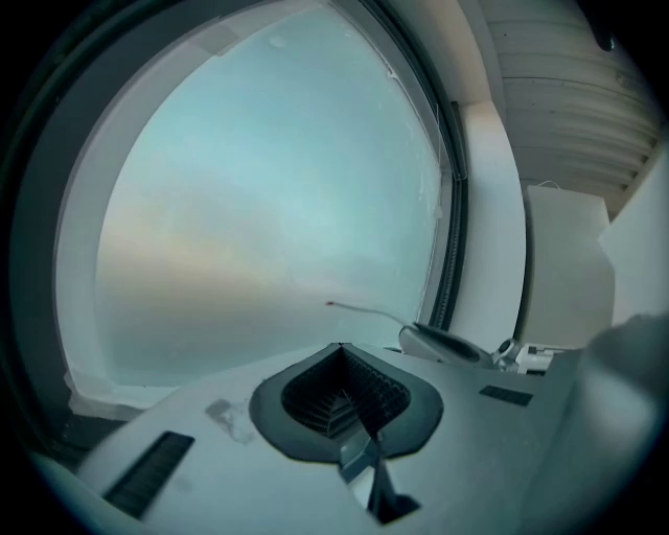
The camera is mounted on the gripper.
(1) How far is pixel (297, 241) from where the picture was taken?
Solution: 17.1 centimeters
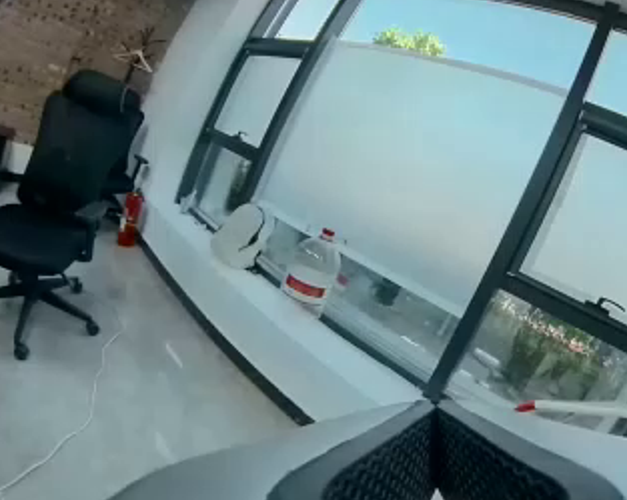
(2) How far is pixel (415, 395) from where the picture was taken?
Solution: 125.9 centimeters
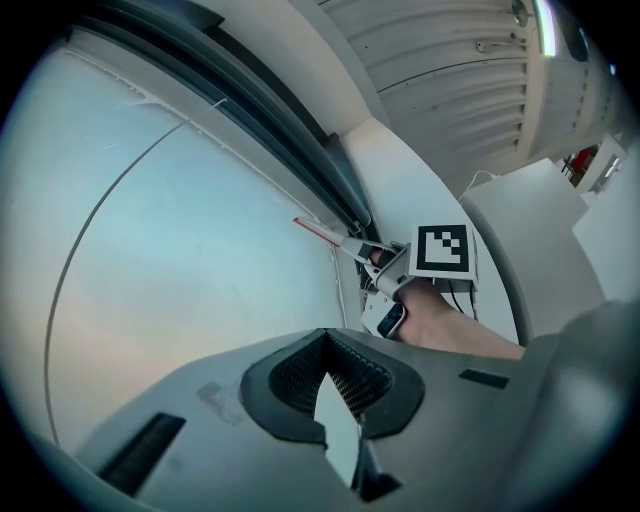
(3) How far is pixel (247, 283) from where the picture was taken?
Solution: 16.5 centimeters
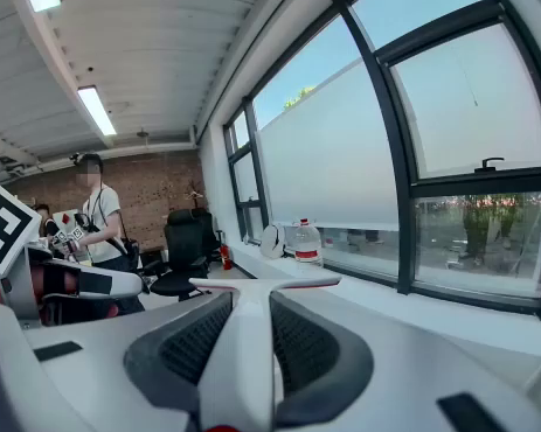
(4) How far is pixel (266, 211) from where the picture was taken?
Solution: 236.7 centimeters
